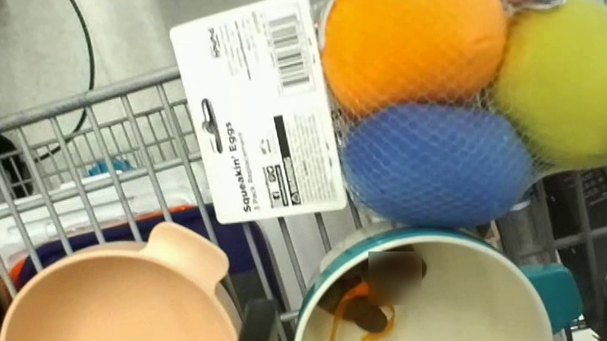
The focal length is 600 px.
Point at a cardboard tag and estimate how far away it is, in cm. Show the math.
Pixel: (258, 111)
Endpoints: (237, 7), (282, 216)
Size in the image = √((282 - 237)² + (216 - 7)²) = 214 px
True size ≈ 10.1 cm
Distance = focal length · true size / size in the image = 600 · 10.1 / 214 = 28.3 cm
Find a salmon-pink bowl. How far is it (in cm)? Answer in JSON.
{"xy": [111, 315], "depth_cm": 33.6}
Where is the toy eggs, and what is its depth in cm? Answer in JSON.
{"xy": [467, 83], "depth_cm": 26.3}
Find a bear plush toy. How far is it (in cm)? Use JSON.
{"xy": [371, 313], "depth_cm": 32.5}
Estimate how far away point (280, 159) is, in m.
0.297
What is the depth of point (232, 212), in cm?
31.5
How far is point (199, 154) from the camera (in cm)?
32.4
